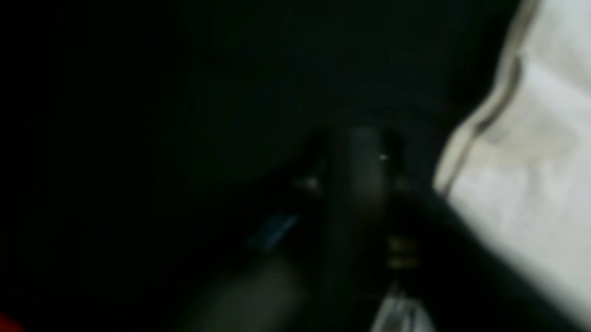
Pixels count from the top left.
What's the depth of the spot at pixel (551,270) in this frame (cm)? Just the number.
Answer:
19.1
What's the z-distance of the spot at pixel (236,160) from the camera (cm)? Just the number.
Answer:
22.2
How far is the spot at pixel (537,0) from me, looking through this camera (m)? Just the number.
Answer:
0.208
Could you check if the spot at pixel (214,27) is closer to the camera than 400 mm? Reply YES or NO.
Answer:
YES.
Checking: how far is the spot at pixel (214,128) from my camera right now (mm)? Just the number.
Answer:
226
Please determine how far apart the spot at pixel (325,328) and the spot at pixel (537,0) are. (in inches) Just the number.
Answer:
8.4
